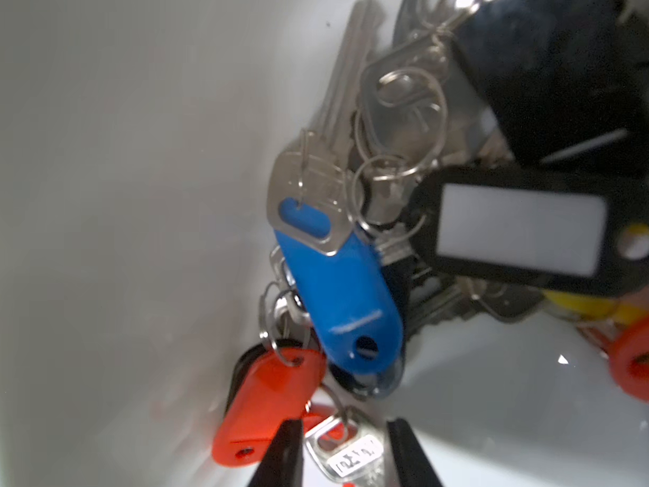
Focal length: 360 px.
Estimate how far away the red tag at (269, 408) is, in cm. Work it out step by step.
True span ~ 3.7 cm
Opposite edges: (241, 466), (300, 347)
Span in the image = sqrt((300 - 241)**2 + (466 - 347)**2) = 133 px
Depth = focal length * true span / span in the image = 360 * 3.7 / 133 = 10.0 cm
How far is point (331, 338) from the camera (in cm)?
9.1
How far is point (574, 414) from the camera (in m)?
0.09
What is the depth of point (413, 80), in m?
0.07
